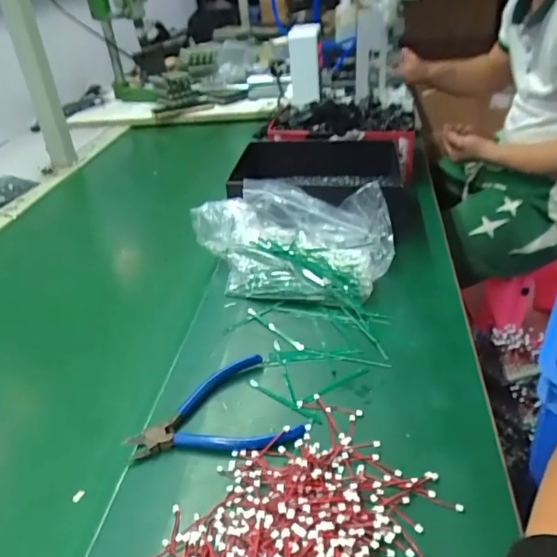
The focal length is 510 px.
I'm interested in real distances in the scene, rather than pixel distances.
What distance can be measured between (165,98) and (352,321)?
102.4 cm

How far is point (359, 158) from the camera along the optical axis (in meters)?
0.844

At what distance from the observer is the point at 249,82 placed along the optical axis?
4.172 ft

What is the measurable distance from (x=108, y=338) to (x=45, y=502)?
1.018ft

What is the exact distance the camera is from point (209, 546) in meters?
0.352

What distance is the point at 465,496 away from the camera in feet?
1.235

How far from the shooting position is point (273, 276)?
606 mm

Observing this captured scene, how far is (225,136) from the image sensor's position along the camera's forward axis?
132.9 centimetres

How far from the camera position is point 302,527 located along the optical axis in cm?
35.2

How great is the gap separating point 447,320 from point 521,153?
0.726 m

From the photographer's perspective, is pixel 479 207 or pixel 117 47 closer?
pixel 479 207

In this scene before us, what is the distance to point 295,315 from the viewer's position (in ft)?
1.893

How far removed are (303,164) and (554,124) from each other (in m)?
0.677

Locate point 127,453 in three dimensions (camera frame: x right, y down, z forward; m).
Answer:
(-0.280, 0.323, 0.952)

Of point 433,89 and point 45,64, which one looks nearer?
point 45,64

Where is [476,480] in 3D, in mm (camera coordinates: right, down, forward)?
(150, 152, 388)

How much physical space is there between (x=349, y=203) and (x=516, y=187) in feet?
2.162

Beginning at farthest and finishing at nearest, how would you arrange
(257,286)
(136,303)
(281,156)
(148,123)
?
1. (148,123)
2. (136,303)
3. (281,156)
4. (257,286)

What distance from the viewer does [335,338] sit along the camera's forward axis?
53.6cm

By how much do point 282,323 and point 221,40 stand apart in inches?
43.60

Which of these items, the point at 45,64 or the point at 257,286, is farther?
the point at 45,64

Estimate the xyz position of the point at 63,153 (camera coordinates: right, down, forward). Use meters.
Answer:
(-0.436, -0.252, 1.038)

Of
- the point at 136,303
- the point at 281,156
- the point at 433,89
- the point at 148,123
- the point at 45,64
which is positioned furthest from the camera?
the point at 433,89
